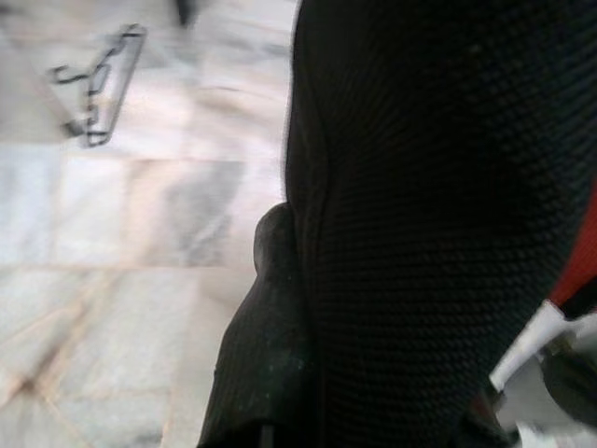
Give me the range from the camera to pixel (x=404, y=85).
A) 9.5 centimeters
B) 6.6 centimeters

B)

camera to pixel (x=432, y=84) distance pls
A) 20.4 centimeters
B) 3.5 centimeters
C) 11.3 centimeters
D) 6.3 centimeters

D)

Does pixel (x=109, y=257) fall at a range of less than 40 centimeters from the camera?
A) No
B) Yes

A)

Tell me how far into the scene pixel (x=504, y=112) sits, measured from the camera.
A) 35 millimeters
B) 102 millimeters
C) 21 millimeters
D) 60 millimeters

D)

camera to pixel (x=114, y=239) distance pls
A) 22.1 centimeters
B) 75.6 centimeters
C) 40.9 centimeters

B)

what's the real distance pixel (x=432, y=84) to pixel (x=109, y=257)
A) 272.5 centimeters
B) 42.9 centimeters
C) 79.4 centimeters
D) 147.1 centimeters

C)

